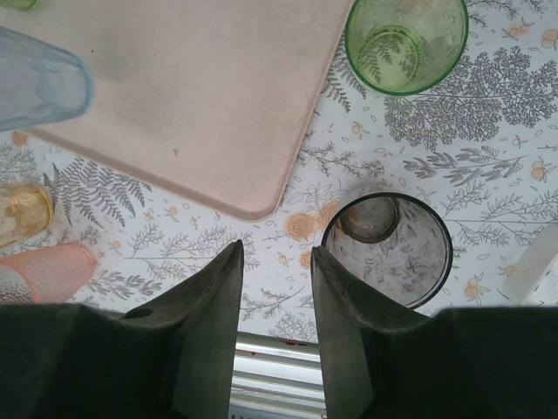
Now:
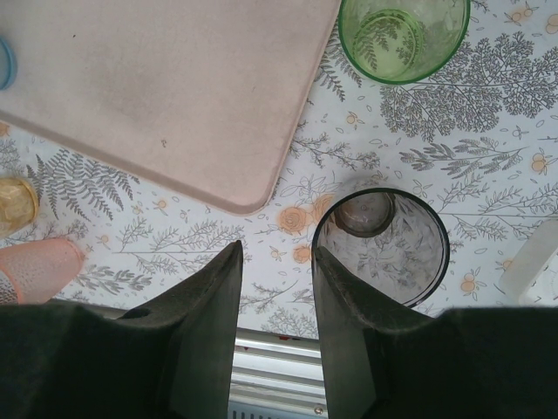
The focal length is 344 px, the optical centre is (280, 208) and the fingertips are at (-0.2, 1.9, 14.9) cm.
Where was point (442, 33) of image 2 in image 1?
[443, 47]
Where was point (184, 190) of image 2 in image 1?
[194, 197]
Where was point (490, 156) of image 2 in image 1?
[491, 164]
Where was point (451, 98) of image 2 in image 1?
[452, 108]
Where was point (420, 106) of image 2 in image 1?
[423, 116]
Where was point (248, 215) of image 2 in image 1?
[257, 221]
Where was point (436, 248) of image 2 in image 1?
[440, 253]
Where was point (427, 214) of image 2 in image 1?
[431, 219]
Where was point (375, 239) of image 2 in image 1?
[380, 245]
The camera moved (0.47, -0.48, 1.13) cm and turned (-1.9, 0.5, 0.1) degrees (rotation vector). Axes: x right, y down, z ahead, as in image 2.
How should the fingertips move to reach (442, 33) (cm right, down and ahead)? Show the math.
Same point in image 1: (443, 47)
Lens distortion: small
Corrected for the turn = (443, 47) rotated by (1.9, -0.5, -0.1) degrees = (442, 33)
Disparity in x = 442 - 442 = 0 px, too small to triangulate
Depth by eye ~ 29.8 cm
Right of the camera ~ 14.2 cm
Down from the camera ~ -15.3 cm
Offset = (right, down, depth) - fingertips = (14.2, -15.3, 29.8) - (-0.2, 1.9, 14.9) = (14.4, -17.2, 14.9) cm
Would the fingertips close on that exact spot? no
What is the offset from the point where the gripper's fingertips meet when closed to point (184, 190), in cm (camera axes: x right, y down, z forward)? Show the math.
Same point in image 1: (194, 197)
Lens distortion: small
Corrected for the turn = (194, 197) rotated by (1.9, -0.5, -0.1) degrees = (191, 186)
Disparity in x = 191 - 184 = 7 px, too small to triangulate
Depth by eye ~ 36.6 cm
Right of the camera = (x - centre x) * depth / focal length = (184 - 280) * 36.6 / 344 = -10.2 cm
Down from the camera = (y - centre y) * depth / focal length = (190 - 208) * 36.6 / 344 = -1.9 cm
Offset = (right, down, depth) - fingertips = (-10.2, -1.9, 36.6) - (-0.2, 1.9, 14.9) = (-10.0, -3.8, 21.7) cm
Would the fingertips close on that exact spot? no
